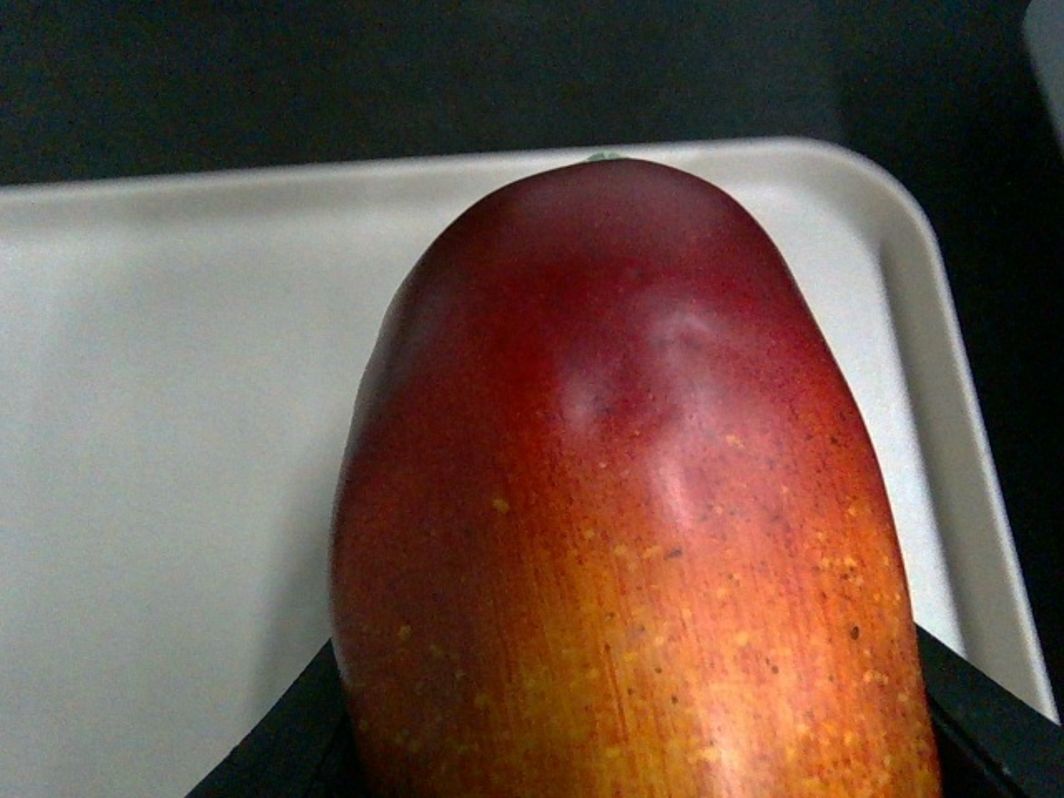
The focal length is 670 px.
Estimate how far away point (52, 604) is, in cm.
14.1
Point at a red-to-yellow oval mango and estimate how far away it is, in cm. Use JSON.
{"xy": [619, 577], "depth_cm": 5.7}
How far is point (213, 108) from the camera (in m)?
0.18
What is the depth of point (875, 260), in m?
0.15
